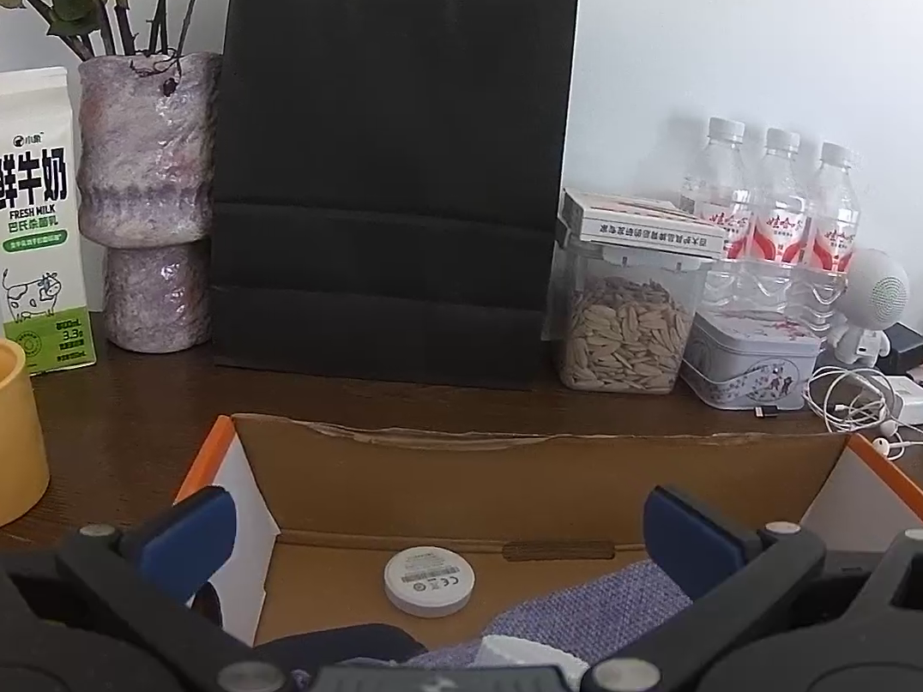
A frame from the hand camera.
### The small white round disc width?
It measures about 0.041 m.

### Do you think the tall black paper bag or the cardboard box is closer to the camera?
Looks like the cardboard box.

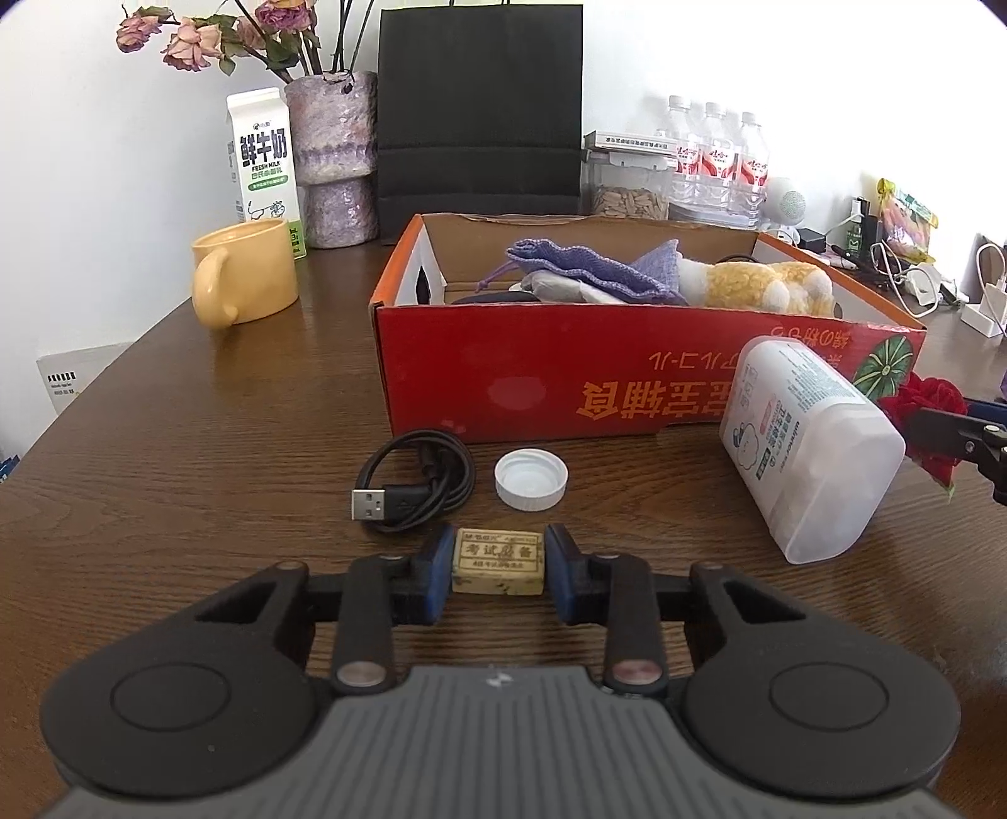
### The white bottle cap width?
It measures about 0.030 m.

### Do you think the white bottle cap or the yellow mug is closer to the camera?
Looks like the white bottle cap.

